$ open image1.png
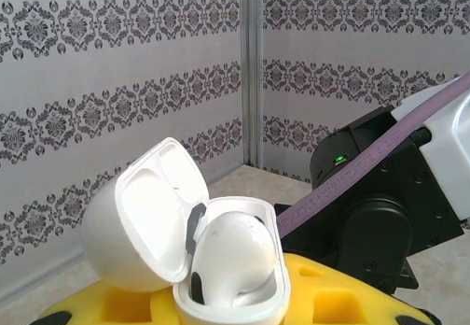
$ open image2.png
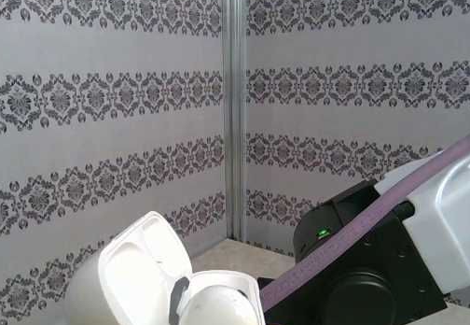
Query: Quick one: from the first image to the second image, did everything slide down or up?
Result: Down.
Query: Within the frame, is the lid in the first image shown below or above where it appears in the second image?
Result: Above.
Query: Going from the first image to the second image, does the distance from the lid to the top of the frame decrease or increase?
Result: Increase.
